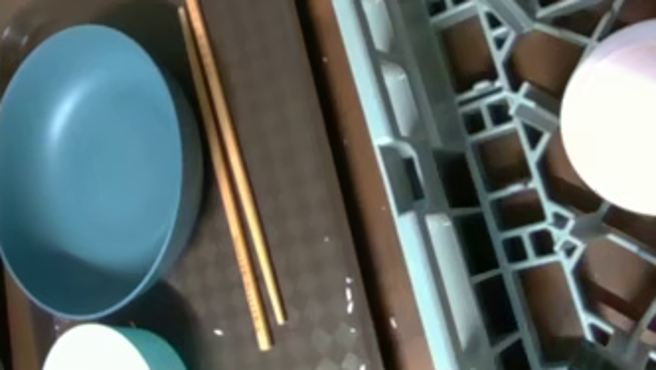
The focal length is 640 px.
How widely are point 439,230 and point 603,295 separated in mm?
99

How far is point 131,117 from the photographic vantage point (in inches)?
18.10

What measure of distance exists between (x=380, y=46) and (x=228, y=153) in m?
0.164

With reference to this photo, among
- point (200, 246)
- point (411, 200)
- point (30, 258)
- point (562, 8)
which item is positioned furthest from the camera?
point (30, 258)

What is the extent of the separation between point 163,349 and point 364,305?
0.499ft

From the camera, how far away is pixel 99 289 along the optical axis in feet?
1.475

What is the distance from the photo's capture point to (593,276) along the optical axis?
31.6 cm

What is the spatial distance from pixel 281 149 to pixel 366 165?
0.059 metres

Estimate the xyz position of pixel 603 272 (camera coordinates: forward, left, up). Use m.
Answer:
(0.314, -0.129, -0.041)

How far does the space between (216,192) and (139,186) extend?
0.232 feet

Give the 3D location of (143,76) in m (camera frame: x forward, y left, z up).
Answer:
(0.443, 0.131, 0.077)

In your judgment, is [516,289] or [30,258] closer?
[516,289]

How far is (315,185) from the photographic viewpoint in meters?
0.390

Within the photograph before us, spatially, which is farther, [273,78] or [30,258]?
[30,258]

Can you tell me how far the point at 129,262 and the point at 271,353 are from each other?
5.24 inches

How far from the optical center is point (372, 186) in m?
0.374

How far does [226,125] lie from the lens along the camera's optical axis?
1.373 feet

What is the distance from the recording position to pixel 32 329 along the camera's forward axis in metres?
0.516

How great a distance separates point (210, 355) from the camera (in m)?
0.426

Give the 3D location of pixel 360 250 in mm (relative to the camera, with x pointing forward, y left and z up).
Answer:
(377, -18, -37)

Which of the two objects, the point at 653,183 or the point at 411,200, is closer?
the point at 653,183

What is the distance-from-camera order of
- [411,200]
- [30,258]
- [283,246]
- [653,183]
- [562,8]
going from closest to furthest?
[653,183], [411,200], [562,8], [283,246], [30,258]

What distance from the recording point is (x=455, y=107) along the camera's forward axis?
1.096 ft
